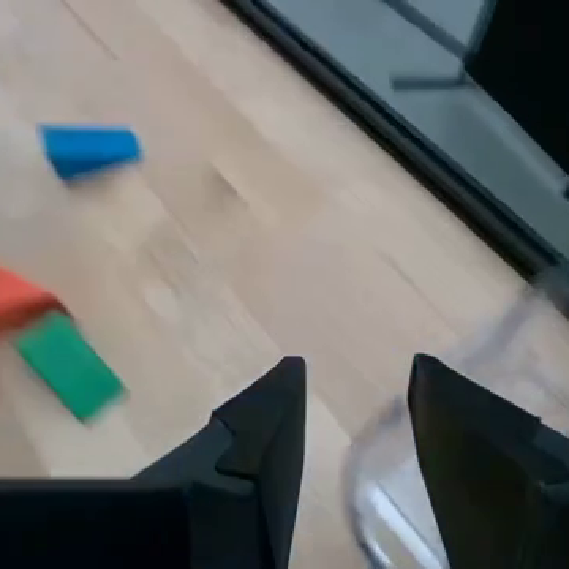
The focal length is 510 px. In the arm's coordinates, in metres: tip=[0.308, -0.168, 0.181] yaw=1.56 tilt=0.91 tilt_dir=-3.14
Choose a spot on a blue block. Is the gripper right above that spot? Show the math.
Blue block: at (86, 149)
Where the gripper would land: (346, 508)
Offset right in the picture ≈ -0.180 m
Offset up in the picture ≈ 0.231 m
Picture right, in the arm's axes = (cos(yaw), sin(yaw)) = (cos(1.56), sin(1.56)) = (0.011, 1.000)
Picture up, in the arm's axes = (-sin(yaw), cos(yaw)) = (-1.000, 0.011)
Move = offset right · picture right + offset up · picture up = -0.180 · (0.011, 1.000) + 0.231 · (-1.000, 0.011) = (-0.233, -0.177) m
Goal = tip + move = (0.308, -0.168) + (-0.233, -0.177) = (0.075, -0.345) m
Length of the move = √((-0.233)² + (-0.177)²) = 0.293 m
Lined up (within 0.02 m)? 0.293 ≥ 0.02, so no
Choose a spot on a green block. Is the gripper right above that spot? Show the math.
Green block: at (54, 348)
Where the gripper would land: (346, 508)
Offset right in the picture ≈ -0.163 m
Offset up in the picture ≈ 0.079 m
Picture right, in the arm's axes = (cos(yaw), sin(yaw)) = (cos(1.56), sin(1.56)) = (0.011, 1.000)
Picture up, in the arm's axes = (-sin(yaw), cos(yaw)) = (-1.000, 0.011)
Move = offset right · picture right + offset up · picture up = -0.163 · (0.011, 1.000) + 0.079 · (-1.000, 0.011) = (-0.081, -0.162) m
Goal = tip + move = (0.308, -0.168) + (-0.081, -0.162) = (0.227, -0.330) m
Length of the move = √((-0.081)² + (-0.162)²) = 0.181 m
Lined up (within 0.02 m)? 0.181 ≥ 0.02, so no
